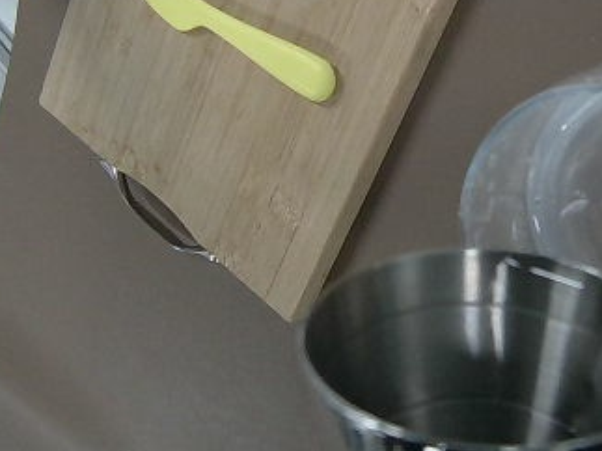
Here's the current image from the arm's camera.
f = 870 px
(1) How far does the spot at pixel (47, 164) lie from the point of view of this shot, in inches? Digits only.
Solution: 24.1
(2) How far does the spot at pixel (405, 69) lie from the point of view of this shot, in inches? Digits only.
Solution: 15.9
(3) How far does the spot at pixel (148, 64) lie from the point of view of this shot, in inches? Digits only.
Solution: 20.2
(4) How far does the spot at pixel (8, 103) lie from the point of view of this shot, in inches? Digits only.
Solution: 24.8
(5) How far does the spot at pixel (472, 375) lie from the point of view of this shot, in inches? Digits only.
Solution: 7.1
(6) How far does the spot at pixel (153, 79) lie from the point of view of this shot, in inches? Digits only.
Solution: 20.1
